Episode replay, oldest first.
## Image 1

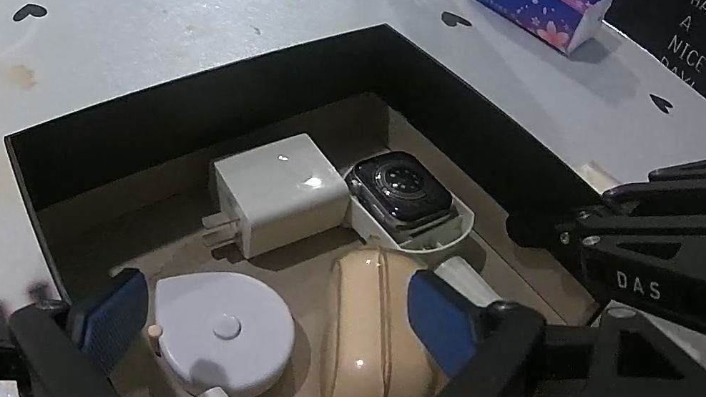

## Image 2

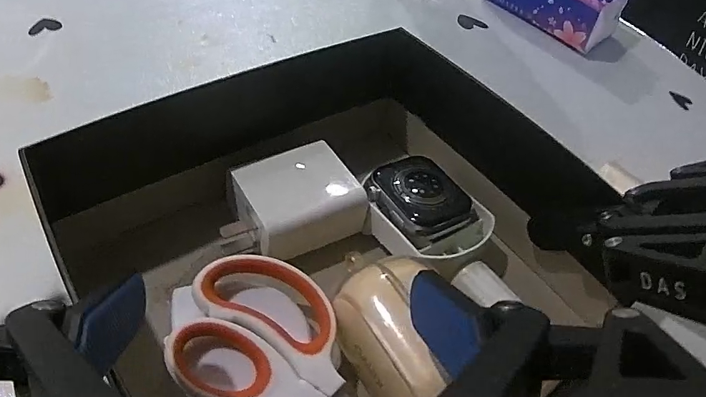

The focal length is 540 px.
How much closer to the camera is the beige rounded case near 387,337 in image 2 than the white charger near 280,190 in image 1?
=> 2.5 inches
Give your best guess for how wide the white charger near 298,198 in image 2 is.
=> about 2.1 inches
